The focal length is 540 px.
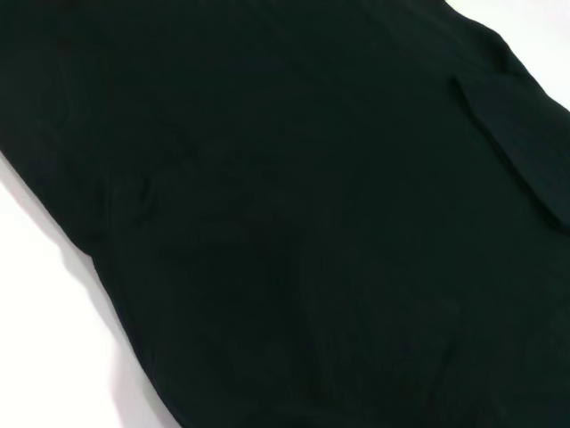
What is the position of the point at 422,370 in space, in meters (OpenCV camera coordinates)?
(0.071, 0.076, 0.272)

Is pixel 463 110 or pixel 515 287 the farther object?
pixel 463 110

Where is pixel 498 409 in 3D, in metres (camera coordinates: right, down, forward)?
(0.108, 0.095, 0.271)

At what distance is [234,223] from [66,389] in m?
0.119

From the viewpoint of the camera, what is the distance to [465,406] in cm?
26.6

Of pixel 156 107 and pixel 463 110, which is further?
pixel 463 110

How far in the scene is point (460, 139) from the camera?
426 millimetres

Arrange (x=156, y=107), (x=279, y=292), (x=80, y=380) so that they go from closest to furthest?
(x=80, y=380), (x=279, y=292), (x=156, y=107)

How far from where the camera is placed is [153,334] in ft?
0.787

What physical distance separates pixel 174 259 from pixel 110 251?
0.030m

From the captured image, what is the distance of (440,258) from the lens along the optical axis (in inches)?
12.97

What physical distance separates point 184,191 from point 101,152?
0.049 m

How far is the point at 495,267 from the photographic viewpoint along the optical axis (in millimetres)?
340

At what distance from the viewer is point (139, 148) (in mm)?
310

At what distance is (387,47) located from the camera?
487 mm

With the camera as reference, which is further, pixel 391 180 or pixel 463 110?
pixel 463 110

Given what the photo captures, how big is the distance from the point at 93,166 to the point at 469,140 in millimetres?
286

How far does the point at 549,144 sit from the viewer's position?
0.453 meters

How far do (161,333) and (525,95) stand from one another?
15.79 inches

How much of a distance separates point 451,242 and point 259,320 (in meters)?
0.147

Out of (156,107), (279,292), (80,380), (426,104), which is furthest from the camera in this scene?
(426,104)

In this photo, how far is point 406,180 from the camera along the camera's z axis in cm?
37.1

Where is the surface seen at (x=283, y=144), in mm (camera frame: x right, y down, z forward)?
(3, -47, 354)
